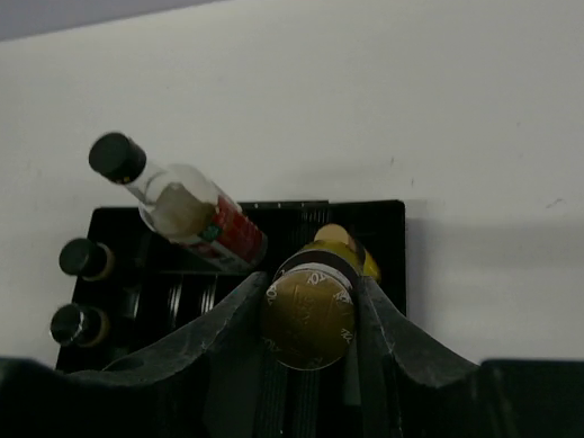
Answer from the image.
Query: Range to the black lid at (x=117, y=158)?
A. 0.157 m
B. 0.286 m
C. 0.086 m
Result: B
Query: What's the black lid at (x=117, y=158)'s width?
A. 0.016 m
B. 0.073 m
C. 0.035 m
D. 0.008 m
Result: C
